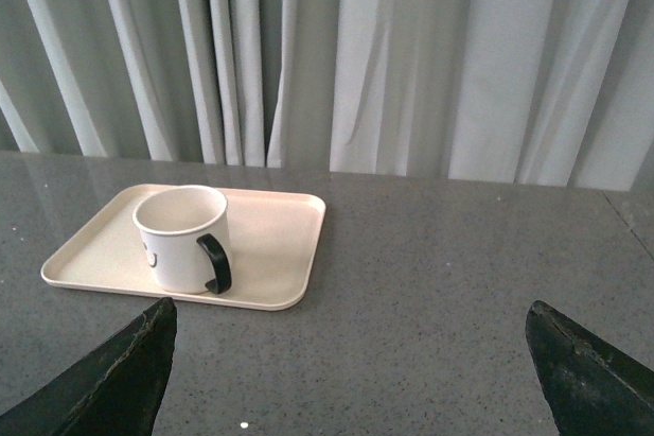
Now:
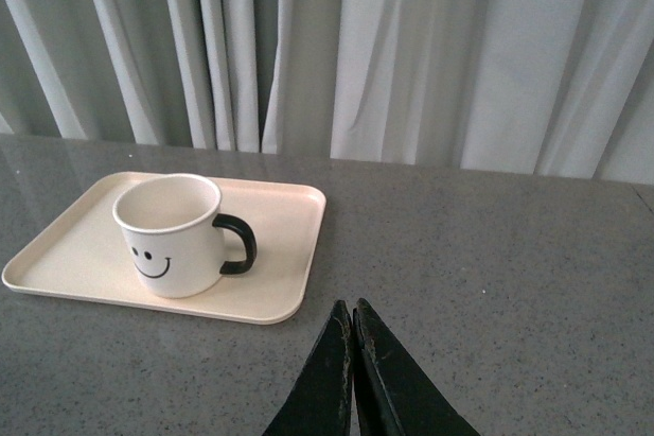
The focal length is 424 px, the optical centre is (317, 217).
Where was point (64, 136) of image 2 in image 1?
[85, 154]
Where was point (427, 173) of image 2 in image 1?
[417, 183]
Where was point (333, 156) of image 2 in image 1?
[332, 169]
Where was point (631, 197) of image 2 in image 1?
[601, 202]
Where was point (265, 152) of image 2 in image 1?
[270, 166]
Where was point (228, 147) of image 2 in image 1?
[236, 162]
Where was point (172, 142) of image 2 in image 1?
[184, 158]
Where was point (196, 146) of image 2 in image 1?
[207, 162]
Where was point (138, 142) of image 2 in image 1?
[153, 159]
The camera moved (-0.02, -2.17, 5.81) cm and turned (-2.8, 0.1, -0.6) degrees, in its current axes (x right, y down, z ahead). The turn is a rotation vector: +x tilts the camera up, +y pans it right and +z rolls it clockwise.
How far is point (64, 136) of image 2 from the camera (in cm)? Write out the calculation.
In image 1: (85, 154)
Lens distortion: small
Without the rotation = (85, 154) rotated by (2.8, -0.1, 0.6) degrees = (83, 130)
Parallax in x = 83 - 64 = 19 px
Pixels from centre = 83 - 317 = -234 px
Depth = (focal length × move right - pixels from centre × move ahead) / parallax = (424 × (-0.02) - (-234) × 5.81) / 19 = (-8.48 - (-1359.54)) / 19 = 1351.06 / 19 = 71.1 cm
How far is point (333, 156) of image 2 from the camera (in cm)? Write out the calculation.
In image 1: (332, 169)
Lens distortion: small
Without the rotation = (332, 169) rotated by (2.8, -0.1, 0.6) degrees = (332, 148)
Parallax in y = 148 - 156 = -8 px, too small to triangulate
Depth ≈ 63.9 cm
